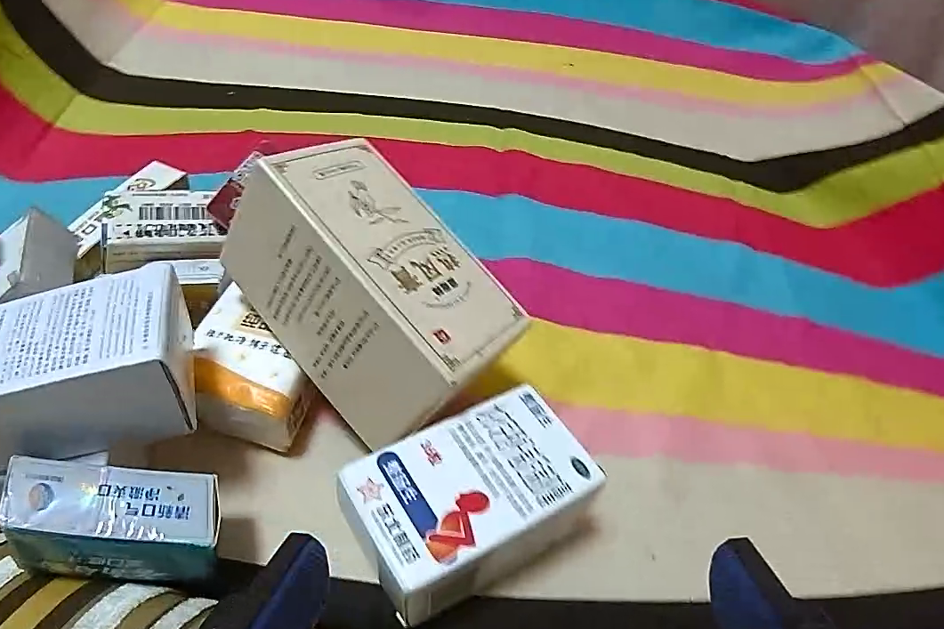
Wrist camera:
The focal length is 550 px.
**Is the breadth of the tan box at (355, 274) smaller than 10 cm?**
yes

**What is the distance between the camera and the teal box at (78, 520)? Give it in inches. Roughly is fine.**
4 in

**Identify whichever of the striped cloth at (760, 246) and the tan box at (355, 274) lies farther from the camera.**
the striped cloth

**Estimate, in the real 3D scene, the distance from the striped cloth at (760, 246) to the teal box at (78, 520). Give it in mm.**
391 mm

